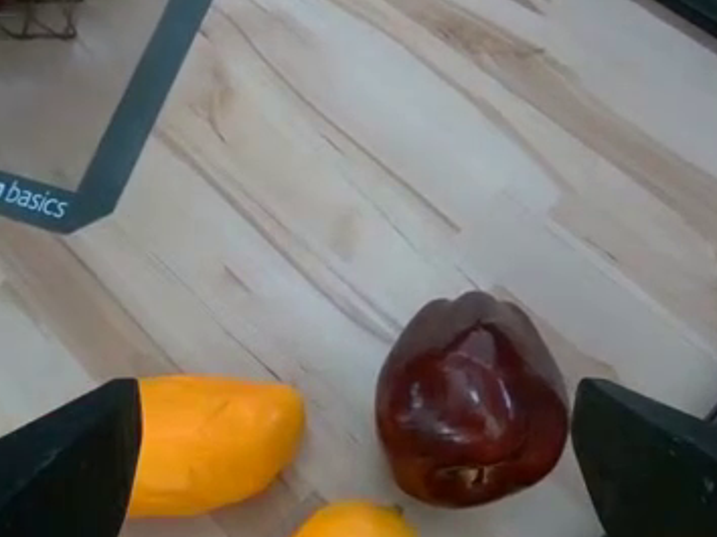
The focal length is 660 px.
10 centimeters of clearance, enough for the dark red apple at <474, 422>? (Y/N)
Y
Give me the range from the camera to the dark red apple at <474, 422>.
The dark red apple at <474, 422> sits 23.4 centimeters from the camera.
